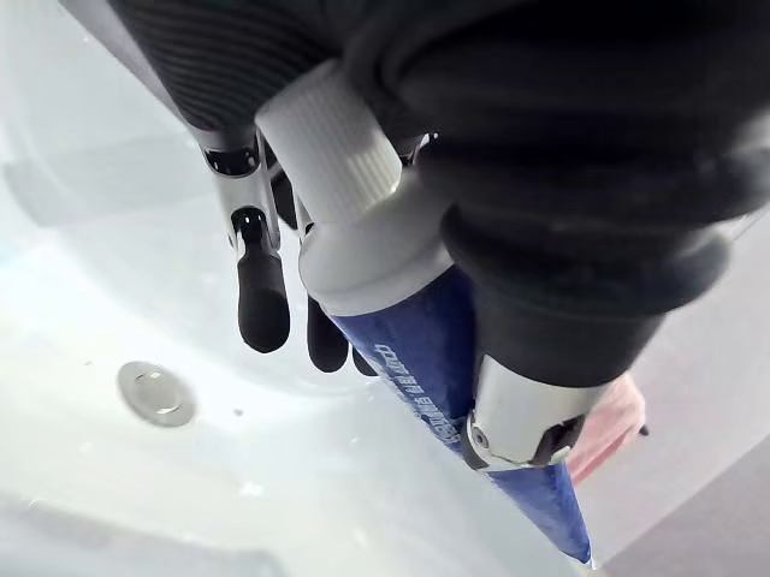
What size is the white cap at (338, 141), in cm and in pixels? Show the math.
Physical size ~ 1.9 cm
Edges: (286, 174), (375, 119)
Apparent size = sqrt((375 - 286)**2 + (174 - 119)**2) = 105 px
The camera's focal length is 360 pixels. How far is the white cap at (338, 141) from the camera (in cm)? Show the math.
Distance = focal length * physical size / apparent size = 360 * 1.9 / 105 = 6.5 cm
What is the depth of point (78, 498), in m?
0.14
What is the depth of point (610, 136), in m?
0.04
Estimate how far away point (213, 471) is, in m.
0.20
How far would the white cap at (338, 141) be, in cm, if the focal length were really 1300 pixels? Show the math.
Distance = focal length * physical size / apparent size = 1300 * 1.9 / 105 = 23.5 cm
